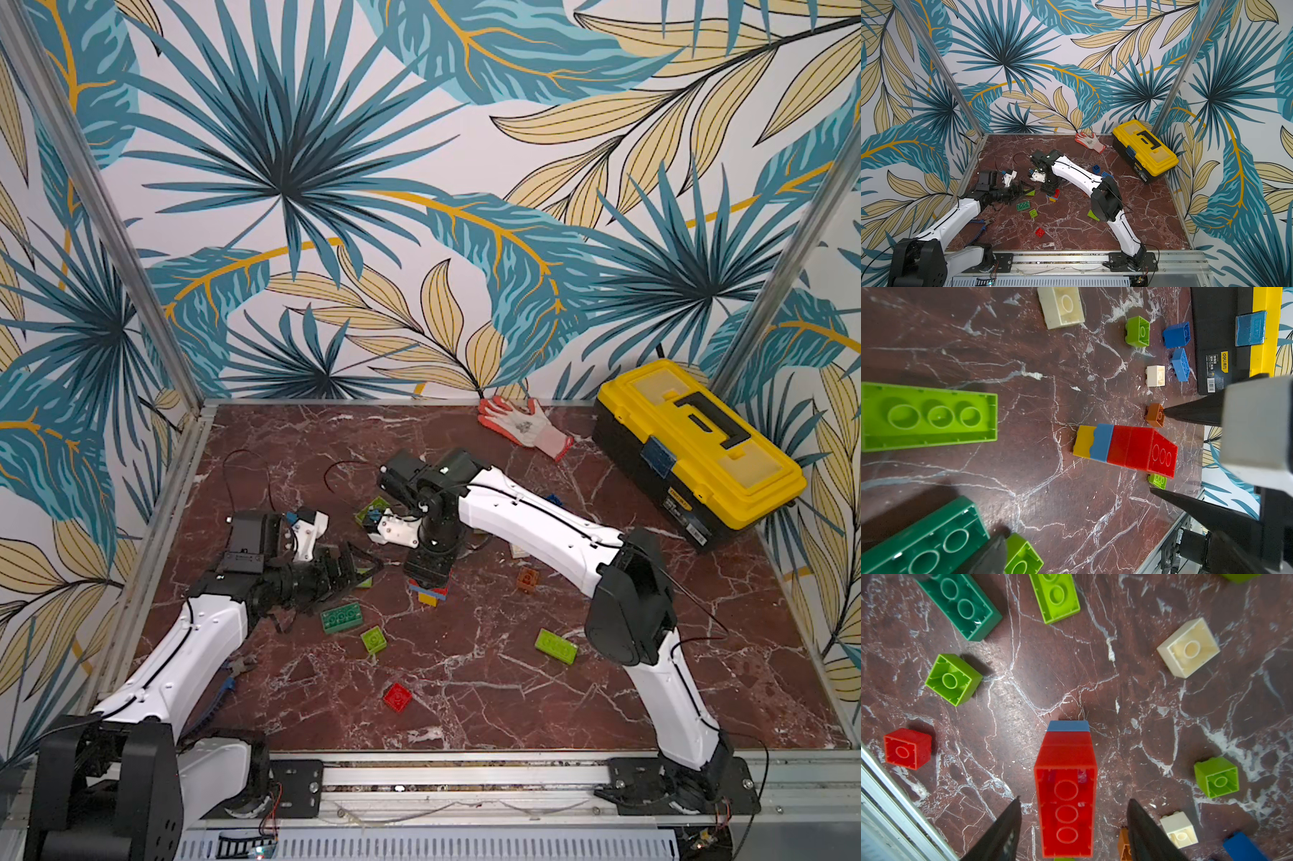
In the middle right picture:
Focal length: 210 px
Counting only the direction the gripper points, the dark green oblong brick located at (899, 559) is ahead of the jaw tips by 0.6 centimeters.
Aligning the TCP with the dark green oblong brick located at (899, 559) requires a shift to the left.
